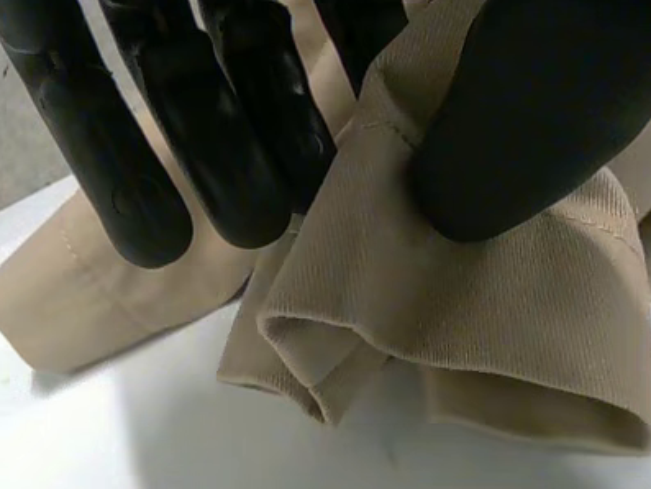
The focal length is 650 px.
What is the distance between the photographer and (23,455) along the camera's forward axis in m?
0.178

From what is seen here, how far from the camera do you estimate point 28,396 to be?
0.678 ft

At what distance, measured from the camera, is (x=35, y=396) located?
0.671 ft

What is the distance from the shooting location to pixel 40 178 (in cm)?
57.1

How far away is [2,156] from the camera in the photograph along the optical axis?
1.824 ft

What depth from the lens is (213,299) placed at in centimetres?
21.2

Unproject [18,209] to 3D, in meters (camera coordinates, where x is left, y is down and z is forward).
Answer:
(0.256, -0.029, 0.535)

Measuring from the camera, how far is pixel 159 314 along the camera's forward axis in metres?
0.209

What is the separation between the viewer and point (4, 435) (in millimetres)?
191

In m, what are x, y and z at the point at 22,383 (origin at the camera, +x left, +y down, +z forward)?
(0.103, 0.047, 0.216)

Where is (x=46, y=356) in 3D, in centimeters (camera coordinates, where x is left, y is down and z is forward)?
(9.2, 3.7, 21.1)

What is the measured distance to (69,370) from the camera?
0.692ft
